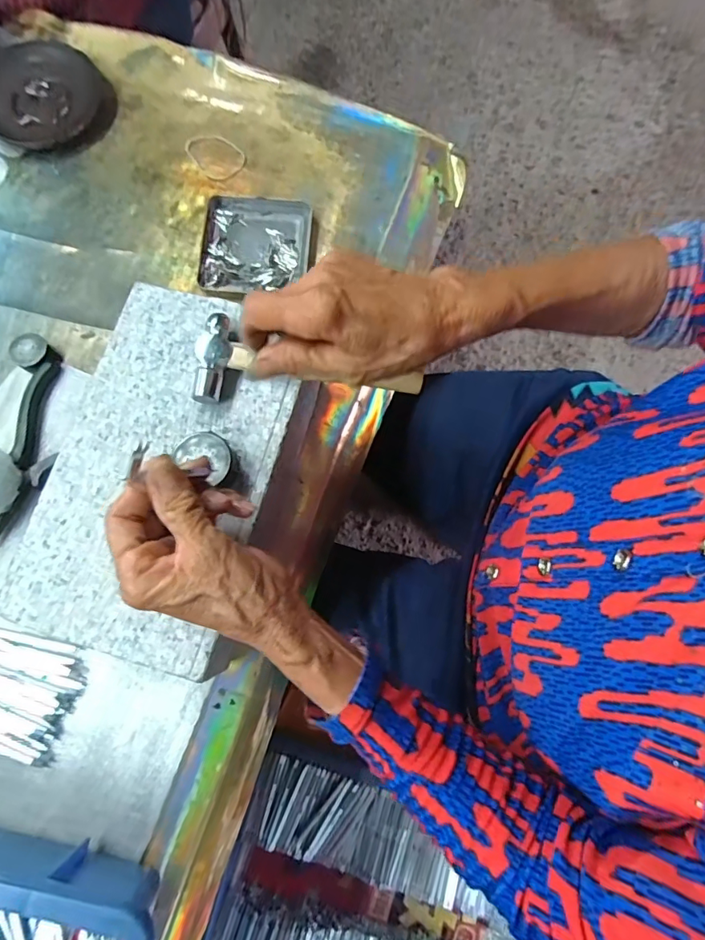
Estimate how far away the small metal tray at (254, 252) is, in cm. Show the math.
Endpoints: (200, 244), (312, 244)
Real size ≈ 10.2 cm
Size in pixels = 312 - 200 = 112 px
Focal length ≈ 490 px
Depth = focal length * real size / size in pixels = 490 * 10.2 / 112 = 44.6 cm
